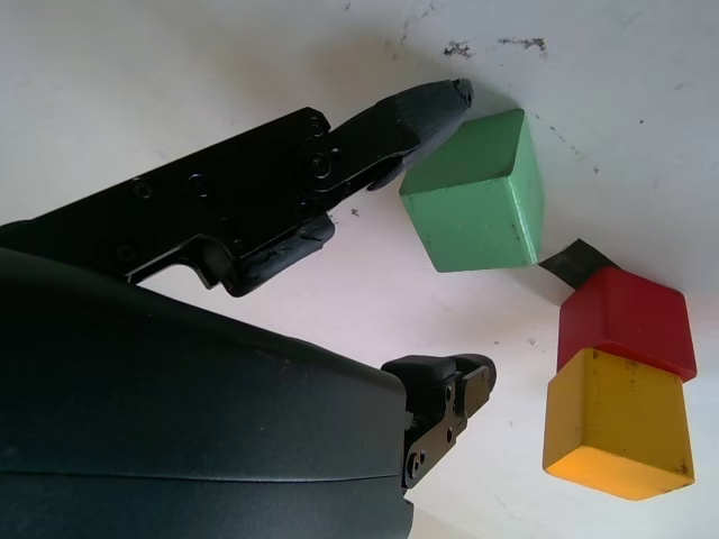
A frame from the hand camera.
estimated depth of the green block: 17.1 centimetres
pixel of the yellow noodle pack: No yellow noodle pack visible
